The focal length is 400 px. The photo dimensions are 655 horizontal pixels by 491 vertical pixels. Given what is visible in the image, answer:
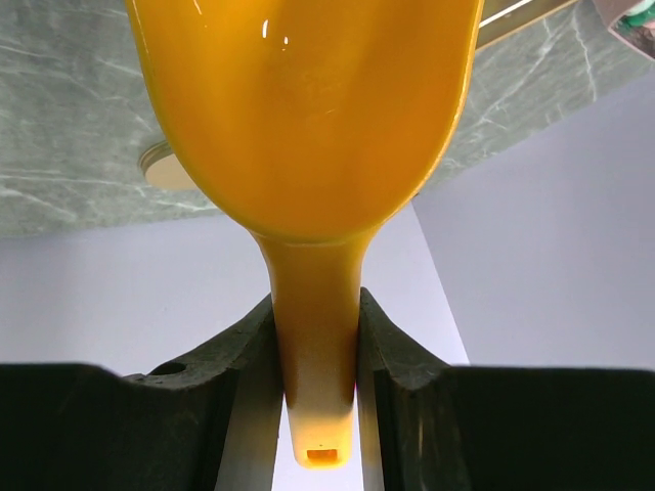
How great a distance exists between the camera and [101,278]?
47.0 cm

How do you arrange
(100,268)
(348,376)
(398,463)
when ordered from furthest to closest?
(100,268)
(348,376)
(398,463)

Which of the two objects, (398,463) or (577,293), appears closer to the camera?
(398,463)

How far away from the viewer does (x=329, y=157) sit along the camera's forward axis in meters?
0.080

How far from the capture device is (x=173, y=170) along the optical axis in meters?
0.337

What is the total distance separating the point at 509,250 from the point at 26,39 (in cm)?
70.9

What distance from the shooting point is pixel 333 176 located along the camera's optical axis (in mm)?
81

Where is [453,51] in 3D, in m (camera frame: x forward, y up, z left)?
(0.074, 0.035, -0.022)

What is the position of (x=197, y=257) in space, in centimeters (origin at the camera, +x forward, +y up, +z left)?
(54.4, -1.8, 18.7)

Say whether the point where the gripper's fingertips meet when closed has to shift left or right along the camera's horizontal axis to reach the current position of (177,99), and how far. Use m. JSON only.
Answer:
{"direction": "left", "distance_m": 0.024}

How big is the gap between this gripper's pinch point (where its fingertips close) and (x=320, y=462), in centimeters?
5.9

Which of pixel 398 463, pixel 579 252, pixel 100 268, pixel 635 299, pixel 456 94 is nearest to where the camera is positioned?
pixel 398 463

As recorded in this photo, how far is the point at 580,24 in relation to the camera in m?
0.342

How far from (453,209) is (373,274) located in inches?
8.44

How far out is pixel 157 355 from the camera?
1.574 ft

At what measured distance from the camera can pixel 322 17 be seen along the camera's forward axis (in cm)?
7.2

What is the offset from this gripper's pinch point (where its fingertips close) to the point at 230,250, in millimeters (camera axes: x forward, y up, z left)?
(426, 9, 144)

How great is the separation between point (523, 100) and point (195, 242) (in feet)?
1.489

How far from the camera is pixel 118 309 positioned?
0.471m

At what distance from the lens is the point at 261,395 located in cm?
8.8

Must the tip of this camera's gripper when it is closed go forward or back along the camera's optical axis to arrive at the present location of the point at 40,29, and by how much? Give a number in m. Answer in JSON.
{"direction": "forward", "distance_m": 0.034}

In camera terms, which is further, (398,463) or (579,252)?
(579,252)

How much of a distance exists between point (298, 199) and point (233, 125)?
0.062ft

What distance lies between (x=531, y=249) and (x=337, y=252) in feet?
2.258

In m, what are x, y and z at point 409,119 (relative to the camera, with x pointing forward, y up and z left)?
(0.078, 0.024, -0.014)

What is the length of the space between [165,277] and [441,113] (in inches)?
19.70
